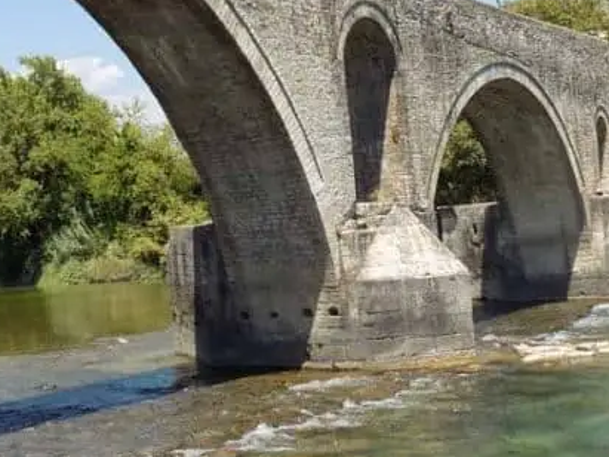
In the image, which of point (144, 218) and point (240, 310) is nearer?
point (240, 310)

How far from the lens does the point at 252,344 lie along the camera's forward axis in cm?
1825

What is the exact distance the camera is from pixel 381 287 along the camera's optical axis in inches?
686

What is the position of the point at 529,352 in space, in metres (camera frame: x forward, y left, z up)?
(18.14, -3.29, -1.81)

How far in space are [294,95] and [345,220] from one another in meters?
2.07

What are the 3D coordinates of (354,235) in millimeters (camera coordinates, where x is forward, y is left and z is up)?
(17694, -717, -95)

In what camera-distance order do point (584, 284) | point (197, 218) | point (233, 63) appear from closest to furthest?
point (233, 63) → point (584, 284) → point (197, 218)

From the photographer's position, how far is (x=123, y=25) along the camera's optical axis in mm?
15914

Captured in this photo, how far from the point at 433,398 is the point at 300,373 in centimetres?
300

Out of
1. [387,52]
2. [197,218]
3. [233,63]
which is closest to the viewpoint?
[233,63]

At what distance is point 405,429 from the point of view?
42.6 ft

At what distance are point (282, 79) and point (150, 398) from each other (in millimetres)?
4608

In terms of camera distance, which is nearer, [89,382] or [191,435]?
[191,435]

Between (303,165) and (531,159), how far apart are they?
460 inches

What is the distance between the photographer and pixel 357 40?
20.1 meters

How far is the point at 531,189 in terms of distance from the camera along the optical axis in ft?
92.4

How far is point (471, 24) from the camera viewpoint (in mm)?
22907

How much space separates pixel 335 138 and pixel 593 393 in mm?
5424

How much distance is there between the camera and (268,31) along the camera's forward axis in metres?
16.5

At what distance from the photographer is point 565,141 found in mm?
26806

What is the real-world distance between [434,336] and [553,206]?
11030 millimetres

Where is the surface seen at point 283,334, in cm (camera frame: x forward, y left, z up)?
(1792, 30, -153)

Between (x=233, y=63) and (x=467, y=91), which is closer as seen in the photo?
(x=233, y=63)
